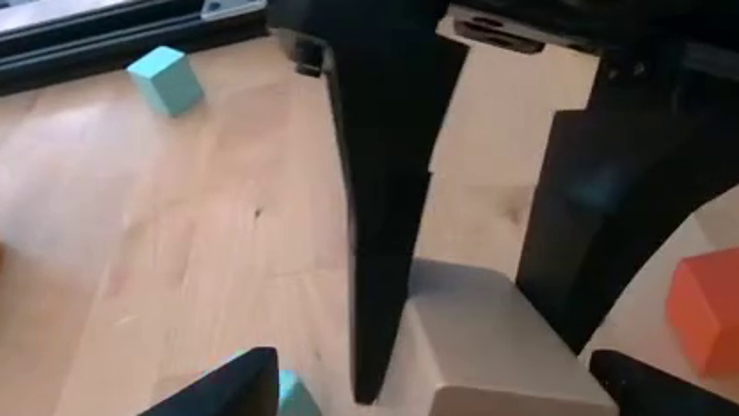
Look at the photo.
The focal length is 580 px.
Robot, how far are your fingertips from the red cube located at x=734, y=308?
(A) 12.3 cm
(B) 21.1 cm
A
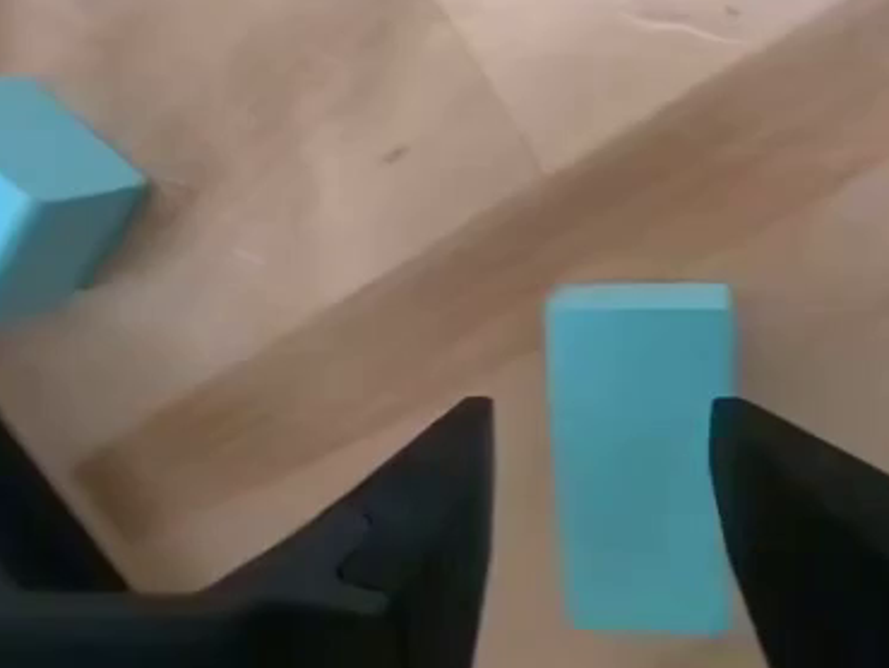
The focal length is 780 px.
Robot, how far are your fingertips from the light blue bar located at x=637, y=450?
2.0 cm
